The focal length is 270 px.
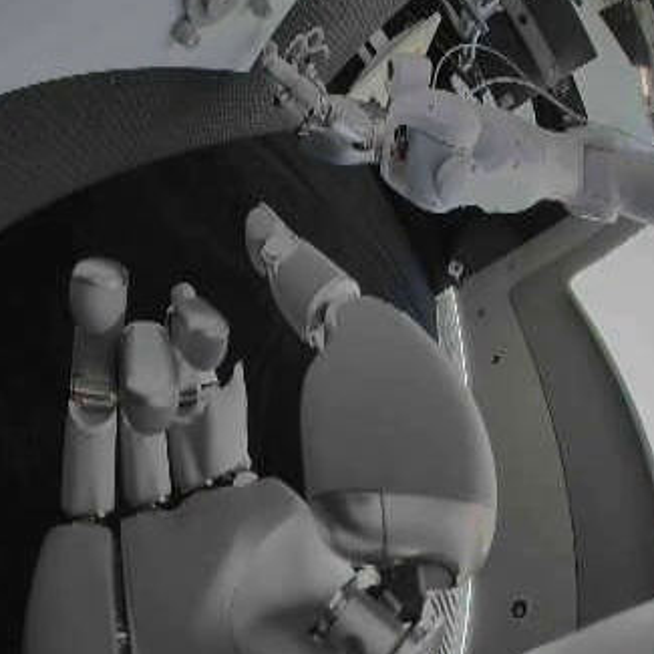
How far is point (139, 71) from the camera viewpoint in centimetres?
15.7

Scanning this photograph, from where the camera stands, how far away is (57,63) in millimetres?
81

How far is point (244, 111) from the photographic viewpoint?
400 mm

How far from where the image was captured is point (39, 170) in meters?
0.124

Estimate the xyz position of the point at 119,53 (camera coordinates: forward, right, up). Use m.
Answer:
(0.123, -0.146, 0.174)

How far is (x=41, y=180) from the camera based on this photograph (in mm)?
132

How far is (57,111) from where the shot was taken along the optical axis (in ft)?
0.353

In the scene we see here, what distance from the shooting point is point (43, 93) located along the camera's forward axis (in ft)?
0.283

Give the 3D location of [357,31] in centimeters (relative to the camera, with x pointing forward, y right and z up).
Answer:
(44.0, 9.4, 48.3)

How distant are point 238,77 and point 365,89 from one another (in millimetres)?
1299

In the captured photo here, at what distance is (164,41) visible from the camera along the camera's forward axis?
0.151m

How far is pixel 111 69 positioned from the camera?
0.128 meters

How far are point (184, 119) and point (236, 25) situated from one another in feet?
0.410

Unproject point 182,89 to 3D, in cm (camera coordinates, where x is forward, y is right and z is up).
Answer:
(22.8, -15.0, 21.9)

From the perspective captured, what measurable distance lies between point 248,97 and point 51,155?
1.060ft

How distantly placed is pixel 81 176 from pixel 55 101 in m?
0.100
